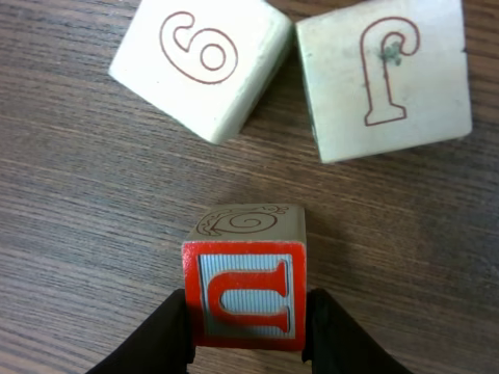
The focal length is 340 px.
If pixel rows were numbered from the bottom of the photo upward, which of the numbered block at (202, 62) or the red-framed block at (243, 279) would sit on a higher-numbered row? The numbered block.
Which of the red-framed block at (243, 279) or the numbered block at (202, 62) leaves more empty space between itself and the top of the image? The red-framed block.
